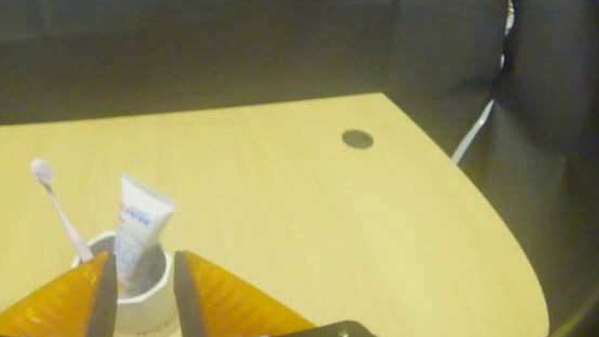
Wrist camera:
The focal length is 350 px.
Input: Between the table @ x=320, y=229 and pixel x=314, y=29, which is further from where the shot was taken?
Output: pixel x=314, y=29
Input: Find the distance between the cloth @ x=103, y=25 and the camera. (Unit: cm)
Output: about 46.1cm
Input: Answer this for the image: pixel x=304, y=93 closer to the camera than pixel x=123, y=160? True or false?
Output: false
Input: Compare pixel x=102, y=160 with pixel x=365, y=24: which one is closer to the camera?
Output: pixel x=102, y=160
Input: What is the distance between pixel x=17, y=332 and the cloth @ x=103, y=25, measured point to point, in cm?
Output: about 55.6cm
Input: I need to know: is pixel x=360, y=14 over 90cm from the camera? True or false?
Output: false
